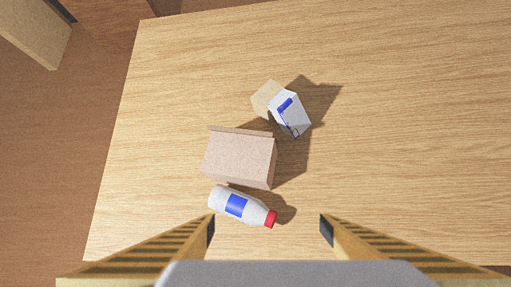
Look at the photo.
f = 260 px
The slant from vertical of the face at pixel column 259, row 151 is 90°.
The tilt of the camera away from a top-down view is 25°.
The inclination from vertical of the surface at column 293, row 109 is 28°.
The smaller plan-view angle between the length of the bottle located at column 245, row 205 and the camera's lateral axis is 23°.
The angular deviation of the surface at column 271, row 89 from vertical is 90°.
